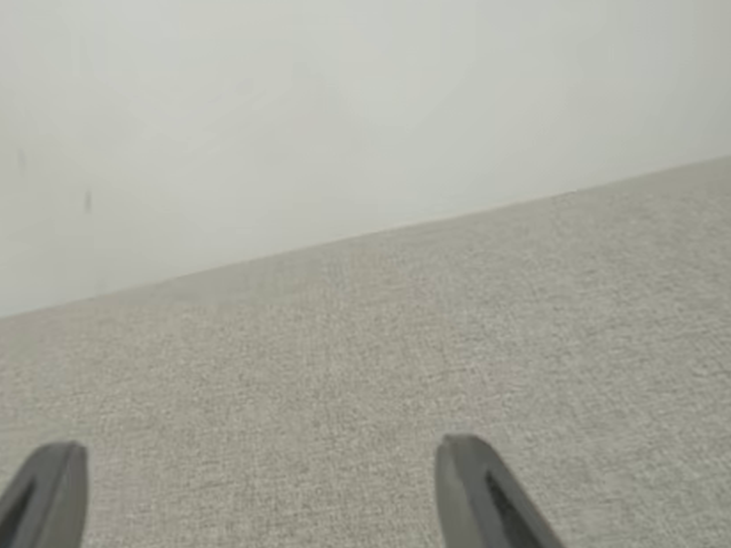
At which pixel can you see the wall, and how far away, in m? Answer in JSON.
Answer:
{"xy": [47, 6], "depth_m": 0.545}

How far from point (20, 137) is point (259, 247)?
17.0cm

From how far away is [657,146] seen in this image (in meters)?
0.600

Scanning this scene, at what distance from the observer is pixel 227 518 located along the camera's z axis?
0.763 feet

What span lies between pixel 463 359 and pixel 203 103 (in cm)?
34.0

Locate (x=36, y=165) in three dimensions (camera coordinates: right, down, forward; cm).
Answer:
(-21.5, -7.1, 57.6)

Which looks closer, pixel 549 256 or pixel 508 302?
pixel 508 302

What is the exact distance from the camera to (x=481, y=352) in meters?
0.290

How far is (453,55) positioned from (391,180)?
0.083 meters

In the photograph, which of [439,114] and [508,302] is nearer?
[508,302]

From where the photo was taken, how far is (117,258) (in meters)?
0.600

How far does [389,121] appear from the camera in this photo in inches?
22.96

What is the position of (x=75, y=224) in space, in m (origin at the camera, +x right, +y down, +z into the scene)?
(-0.195, -0.034, 0.590)

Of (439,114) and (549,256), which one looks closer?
(549,256)

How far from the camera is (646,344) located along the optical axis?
0.279 meters

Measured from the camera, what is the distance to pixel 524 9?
56.7 centimetres

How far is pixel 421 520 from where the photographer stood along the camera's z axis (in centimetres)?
22.1

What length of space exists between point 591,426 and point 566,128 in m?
0.378
